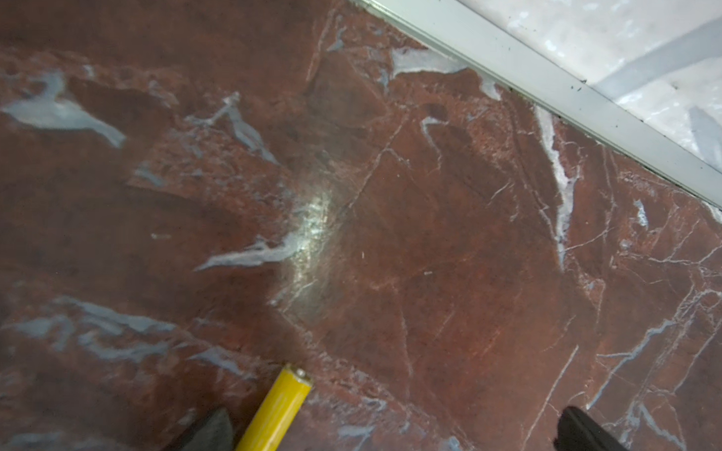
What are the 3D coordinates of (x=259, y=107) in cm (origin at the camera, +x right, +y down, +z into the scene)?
(-3.1, -3.4, 10.9)

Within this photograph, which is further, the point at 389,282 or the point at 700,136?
the point at 700,136

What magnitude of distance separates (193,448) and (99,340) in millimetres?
39

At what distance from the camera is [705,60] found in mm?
136

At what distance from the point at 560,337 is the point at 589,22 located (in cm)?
12.9

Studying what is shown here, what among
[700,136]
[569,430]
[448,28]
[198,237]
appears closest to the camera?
[569,430]

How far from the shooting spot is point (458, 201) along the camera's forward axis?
126 millimetres

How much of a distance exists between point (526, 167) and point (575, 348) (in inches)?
3.16

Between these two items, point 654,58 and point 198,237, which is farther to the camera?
point 654,58

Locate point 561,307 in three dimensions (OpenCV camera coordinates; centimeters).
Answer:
(9.0, 3.4, 13.9)

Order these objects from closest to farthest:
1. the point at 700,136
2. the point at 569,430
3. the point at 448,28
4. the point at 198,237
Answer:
the point at 569,430
the point at 198,237
the point at 448,28
the point at 700,136

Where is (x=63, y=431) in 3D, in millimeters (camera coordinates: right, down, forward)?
(-77, 50, 93)

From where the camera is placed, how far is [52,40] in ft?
0.314

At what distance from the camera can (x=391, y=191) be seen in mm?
119

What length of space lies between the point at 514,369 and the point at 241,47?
149 millimetres

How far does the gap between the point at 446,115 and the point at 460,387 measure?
0.099m

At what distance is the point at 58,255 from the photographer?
9.4cm

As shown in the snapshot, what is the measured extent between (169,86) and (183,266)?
1.90 inches

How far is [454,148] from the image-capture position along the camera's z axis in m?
0.126

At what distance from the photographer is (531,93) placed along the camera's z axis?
0.139 meters

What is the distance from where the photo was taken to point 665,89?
0.156 m

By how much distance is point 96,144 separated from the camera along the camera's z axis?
97 millimetres
